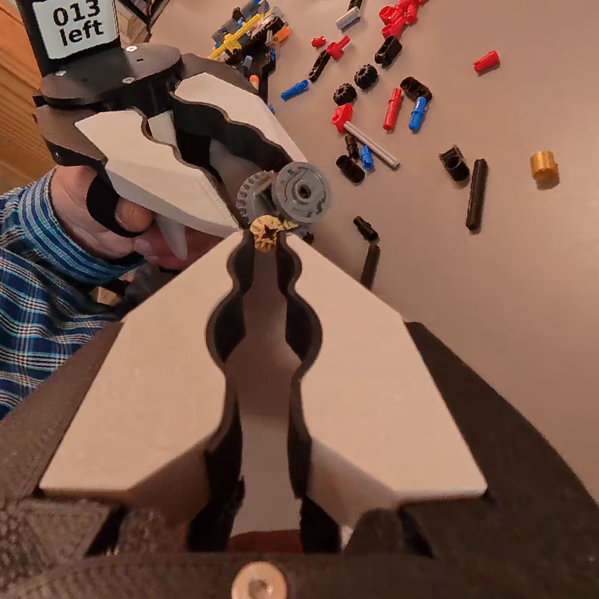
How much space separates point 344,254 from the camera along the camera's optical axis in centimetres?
22.4

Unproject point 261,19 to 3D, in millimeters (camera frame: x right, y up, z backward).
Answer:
(-35, 245, -382)

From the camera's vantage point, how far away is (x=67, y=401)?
74 mm

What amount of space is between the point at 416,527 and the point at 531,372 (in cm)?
10.4

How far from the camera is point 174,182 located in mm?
157

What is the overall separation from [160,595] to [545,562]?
0.046m

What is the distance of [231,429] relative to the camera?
2.92 inches

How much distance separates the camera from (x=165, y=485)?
6.5 cm

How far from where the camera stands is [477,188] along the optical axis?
0.183 metres

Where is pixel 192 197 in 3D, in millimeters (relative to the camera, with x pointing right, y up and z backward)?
(-38, 36, -154)

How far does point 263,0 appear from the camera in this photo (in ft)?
1.343

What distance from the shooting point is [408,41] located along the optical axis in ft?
0.836

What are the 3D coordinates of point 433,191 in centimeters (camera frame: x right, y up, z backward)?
(5.8, 4.8, -20.3)

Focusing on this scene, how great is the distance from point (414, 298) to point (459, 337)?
0.026m

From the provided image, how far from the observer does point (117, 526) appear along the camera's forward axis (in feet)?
0.198
